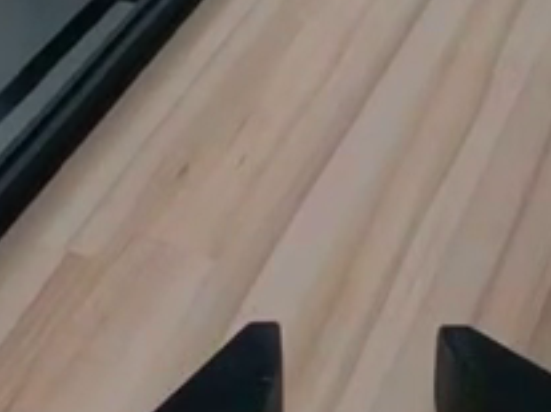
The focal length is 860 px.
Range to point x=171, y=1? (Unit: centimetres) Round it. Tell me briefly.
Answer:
50 cm from the camera.
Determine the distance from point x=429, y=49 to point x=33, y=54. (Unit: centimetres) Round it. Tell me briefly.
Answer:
roughly 167 cm
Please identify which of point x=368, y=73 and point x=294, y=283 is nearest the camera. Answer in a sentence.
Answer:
That would be point x=294, y=283.
